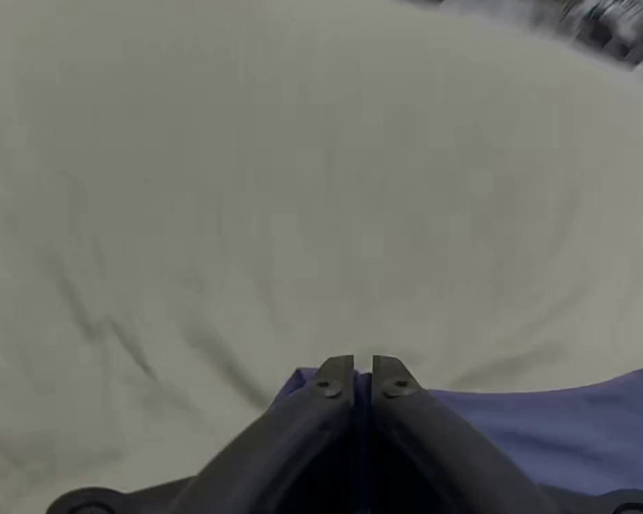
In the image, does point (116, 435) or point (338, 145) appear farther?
point (338, 145)

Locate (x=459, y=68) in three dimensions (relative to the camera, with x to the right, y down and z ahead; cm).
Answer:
(20.3, -27.7, 49.9)

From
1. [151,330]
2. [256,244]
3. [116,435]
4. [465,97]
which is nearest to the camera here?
[116,435]

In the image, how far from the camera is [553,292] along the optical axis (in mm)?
267

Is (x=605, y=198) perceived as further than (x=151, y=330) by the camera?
Yes

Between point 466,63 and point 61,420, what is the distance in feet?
2.093

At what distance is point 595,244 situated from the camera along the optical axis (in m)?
0.310

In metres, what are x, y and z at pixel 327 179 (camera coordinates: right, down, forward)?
(0.005, -0.061, 0.302)

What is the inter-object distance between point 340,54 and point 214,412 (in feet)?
1.436

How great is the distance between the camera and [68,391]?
0.576ft

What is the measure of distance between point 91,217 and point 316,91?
0.259 m

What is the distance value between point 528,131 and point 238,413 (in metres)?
0.443

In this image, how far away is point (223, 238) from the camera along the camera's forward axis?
0.253 metres

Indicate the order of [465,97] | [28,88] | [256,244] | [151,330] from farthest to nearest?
[465,97], [28,88], [256,244], [151,330]

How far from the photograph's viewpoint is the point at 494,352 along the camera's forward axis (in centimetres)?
23.2

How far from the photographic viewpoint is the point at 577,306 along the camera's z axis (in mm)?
261

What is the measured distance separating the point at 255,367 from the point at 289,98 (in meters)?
0.269

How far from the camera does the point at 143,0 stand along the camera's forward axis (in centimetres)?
49.2

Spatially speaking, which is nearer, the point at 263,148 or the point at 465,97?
the point at 263,148

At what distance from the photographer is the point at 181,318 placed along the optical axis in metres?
0.215

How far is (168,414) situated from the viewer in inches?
7.20

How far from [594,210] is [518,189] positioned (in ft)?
0.327

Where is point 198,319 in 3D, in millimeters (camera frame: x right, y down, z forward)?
(-71, 37, 217)
